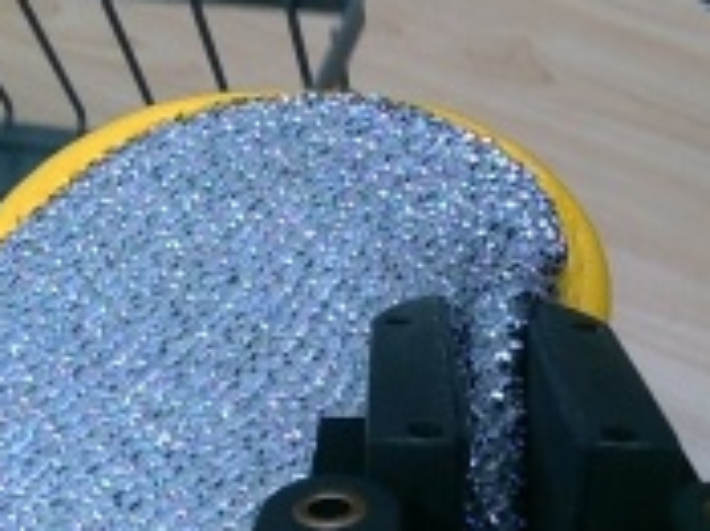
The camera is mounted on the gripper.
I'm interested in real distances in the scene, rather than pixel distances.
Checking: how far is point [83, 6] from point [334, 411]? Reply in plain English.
The distance is about 14.1 inches.

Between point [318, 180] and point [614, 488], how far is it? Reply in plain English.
Best guess: 2.3 inches.

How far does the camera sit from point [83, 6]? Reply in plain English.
That's 16.2 inches.

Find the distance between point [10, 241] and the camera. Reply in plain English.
Close to 5.0 inches.

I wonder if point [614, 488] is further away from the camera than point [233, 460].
No.

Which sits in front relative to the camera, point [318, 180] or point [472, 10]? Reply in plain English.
Looks like point [318, 180].

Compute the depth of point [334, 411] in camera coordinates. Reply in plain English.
Its depth is about 3.9 inches.

